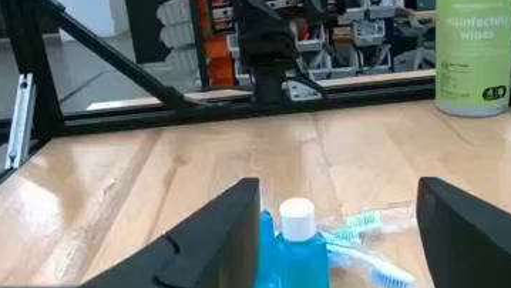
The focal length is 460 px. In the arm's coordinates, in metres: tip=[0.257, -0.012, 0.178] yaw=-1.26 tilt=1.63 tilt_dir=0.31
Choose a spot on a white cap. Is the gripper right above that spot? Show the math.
White cap: pixel (296, 208)
Spot straight below the gripper: below the picture
Gap right in the picture ≈ -0.018 m
Gap up in the picture ≈ 0.171 m
Picture right, in the arm's axes = (cos(yaw), sin(yaw)) = (cos(-1.26), sin(-1.26)) = (0.306, -0.952)
Picture up, in the arm's axes = (-sin(yaw), cos(yaw)) = (0.952, 0.306)
Move = gap right × picture right + gap up × picture up = -0.018 × (0.306, -0.952) + 0.171 × (0.952, 0.306) = (0.157, 0.069) m
Target = tip + move = (0.257, -0.012) + (0.157, 0.069) = (0.414, 0.057) m
Distance to move = √(0.157² + 0.069²) = 0.171 m
Lined up (within 0.02 m)? 0.171 ≥ 0.02, so no
